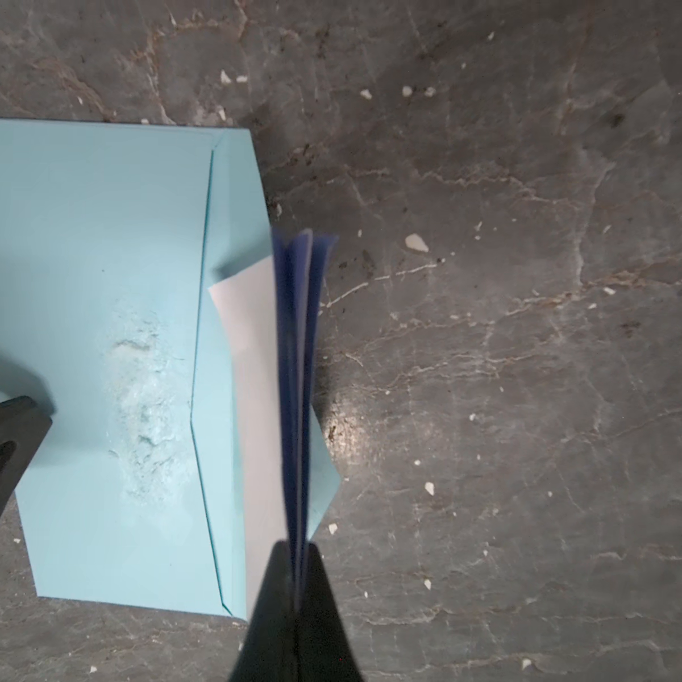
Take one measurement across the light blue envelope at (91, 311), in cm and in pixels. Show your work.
Actual span: about 22.5 cm
Edges: (79, 599), (100, 123)
Span in pixels = sqrt((100 - 79)^2 + (599 - 123)^2) = 476 px
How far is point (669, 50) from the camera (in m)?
0.12
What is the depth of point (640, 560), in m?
0.18
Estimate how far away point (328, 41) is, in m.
0.12
